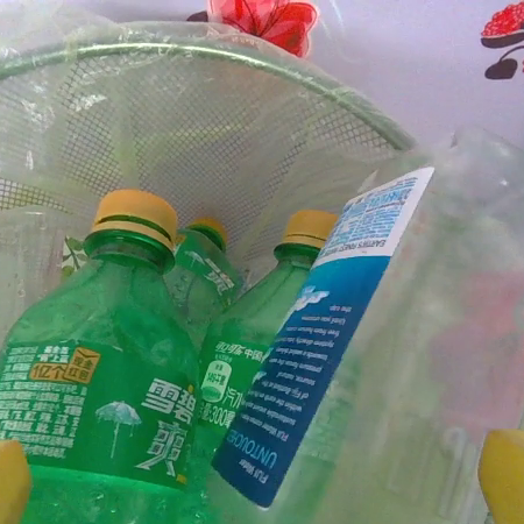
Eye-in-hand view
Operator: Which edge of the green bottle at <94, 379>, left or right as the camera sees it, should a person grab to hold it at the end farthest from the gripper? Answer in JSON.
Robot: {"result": "left"}
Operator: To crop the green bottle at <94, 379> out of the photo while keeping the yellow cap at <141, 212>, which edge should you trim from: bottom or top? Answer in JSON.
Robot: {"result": "bottom"}
